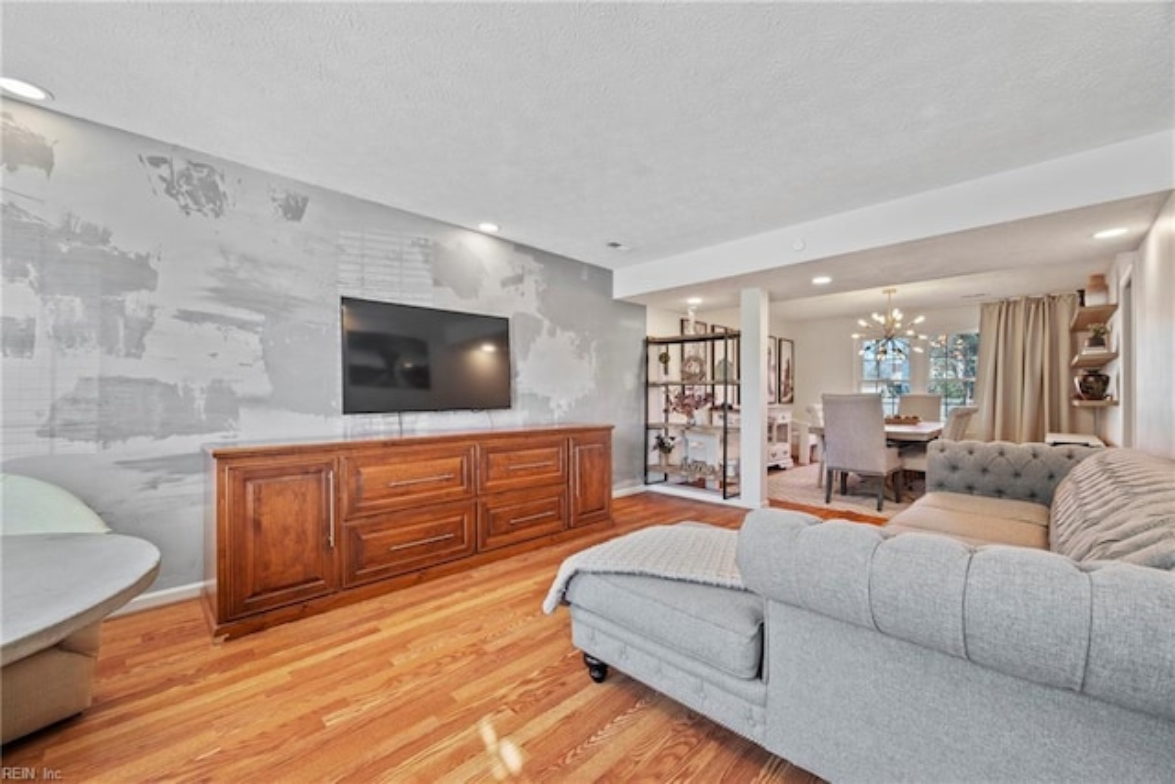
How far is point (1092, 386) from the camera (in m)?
3.826
